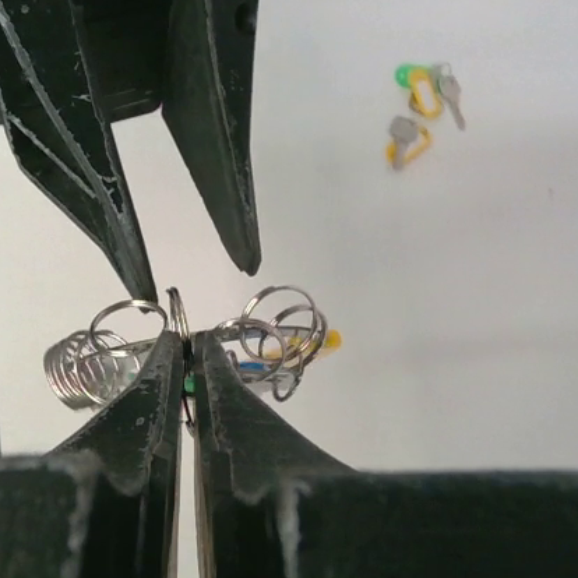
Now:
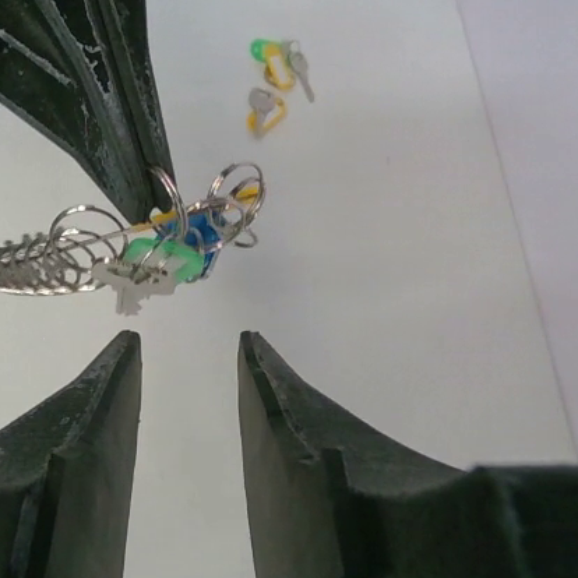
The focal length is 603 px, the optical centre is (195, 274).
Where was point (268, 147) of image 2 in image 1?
[408, 178]
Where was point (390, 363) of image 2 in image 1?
[536, 421]
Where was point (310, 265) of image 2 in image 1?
[447, 307]
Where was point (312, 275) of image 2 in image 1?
[448, 318]
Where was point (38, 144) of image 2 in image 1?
[169, 176]
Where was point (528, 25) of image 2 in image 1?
out of view
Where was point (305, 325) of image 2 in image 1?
[436, 372]
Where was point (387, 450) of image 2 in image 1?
on the gripper
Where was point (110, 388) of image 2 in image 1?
on the gripper
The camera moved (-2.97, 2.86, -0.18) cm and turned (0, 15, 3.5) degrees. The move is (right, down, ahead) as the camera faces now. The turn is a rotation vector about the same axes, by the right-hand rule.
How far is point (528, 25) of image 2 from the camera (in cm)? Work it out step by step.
Same point in image 1: out of view, so can't triangulate
Depth by eye ≈ 66.4 cm
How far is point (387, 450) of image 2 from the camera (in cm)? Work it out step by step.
Same point in image 1: it moves with the camera, so can't triangulate
Depth by eye ≈ 8.3 cm
